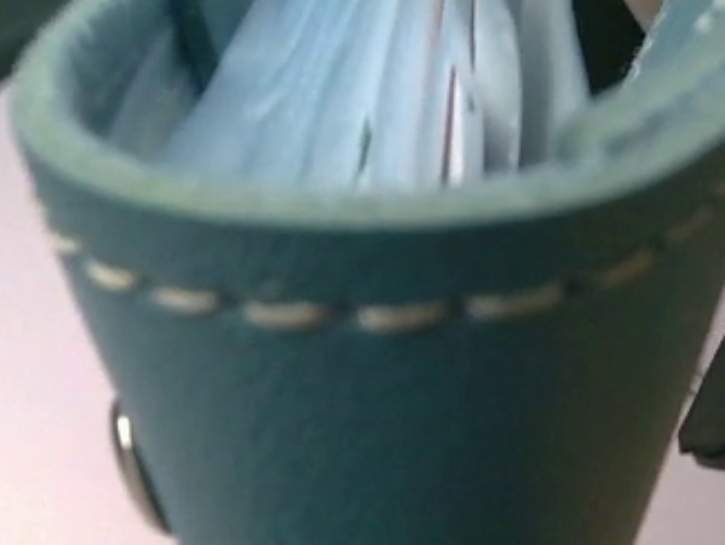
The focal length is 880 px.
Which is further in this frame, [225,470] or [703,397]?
[703,397]

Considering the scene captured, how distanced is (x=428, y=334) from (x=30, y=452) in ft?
2.179

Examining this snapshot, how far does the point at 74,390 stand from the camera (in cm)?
68.0

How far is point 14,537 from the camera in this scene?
1.959 ft

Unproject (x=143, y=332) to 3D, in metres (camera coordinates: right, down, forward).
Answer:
(-0.010, 0.003, 0.039)

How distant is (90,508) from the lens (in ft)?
2.047

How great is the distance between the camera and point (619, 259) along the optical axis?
0.116 feet

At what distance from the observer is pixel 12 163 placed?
805 millimetres

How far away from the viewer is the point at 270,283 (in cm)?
3.5

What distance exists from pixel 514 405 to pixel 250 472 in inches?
0.49

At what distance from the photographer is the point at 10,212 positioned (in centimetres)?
77.1

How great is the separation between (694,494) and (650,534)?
75mm

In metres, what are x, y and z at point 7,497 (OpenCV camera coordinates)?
(-0.251, 0.159, 0.614)

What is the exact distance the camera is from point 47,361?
0.689 m

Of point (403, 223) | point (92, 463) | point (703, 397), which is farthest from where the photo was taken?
point (92, 463)

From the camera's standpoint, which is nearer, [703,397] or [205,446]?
[205,446]

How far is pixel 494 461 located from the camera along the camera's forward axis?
0.038 metres

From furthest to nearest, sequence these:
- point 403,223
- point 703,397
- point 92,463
point 92,463 → point 703,397 → point 403,223

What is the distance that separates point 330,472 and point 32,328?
71.6 cm

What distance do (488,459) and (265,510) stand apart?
0.011 meters

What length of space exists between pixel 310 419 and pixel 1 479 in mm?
653

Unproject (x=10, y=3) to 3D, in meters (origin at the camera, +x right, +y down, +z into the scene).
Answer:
(-1.177, -0.890, 3.109)
